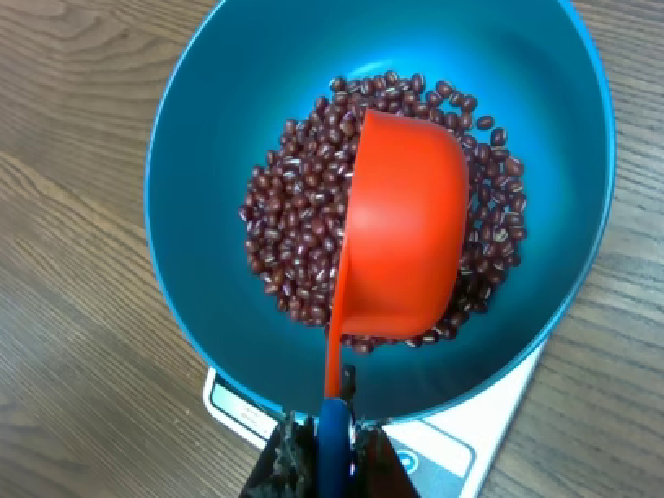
(1) In this picture, how far from the camera is the orange scoop near column 404, row 227 in cm?
Solution: 14.8 centimeters
(2) Say which is more distant from the camera: the spot at column 119, row 410 or the beans near column 287, row 246.
Solution: the spot at column 119, row 410
(3) Would you say the spot at column 244, row 218 is behind the spot at column 474, row 12, depth-wise, from the camera's view?
Solution: yes
(4) Does the gap between the lens and the spot at column 197, row 449 exceed 10 centimeters?
Solution: yes
(5) If I'm looking through this camera, how far away is the spot at column 604, row 121 in cm?
Solution: 13.8 centimeters
(6) Not the pixel distance, the real one: how far is the orange scoop near column 404, row 227 from the beans near column 287, row 246 in cm?
Solution: 9.1 centimeters
